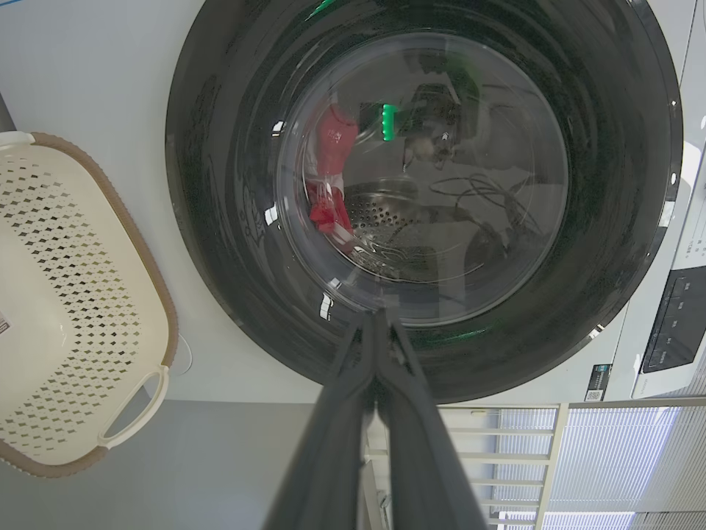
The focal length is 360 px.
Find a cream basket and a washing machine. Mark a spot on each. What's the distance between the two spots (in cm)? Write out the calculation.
Cream basket: at (48, 321), depth ≈ 39.8 cm
Washing machine: at (479, 164), depth ≈ 36.3 cm
Gap in the image plane ≈ 51.1 cm
Depth gap = 39.8 − 36.3 = 3.5 cm
Distance = √(gap in the image plane² + depth gap²) = √(51.1² + 3.5²) = 51.2 cm
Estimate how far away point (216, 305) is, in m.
0.428
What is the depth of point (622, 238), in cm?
31.0
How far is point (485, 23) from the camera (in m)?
0.274
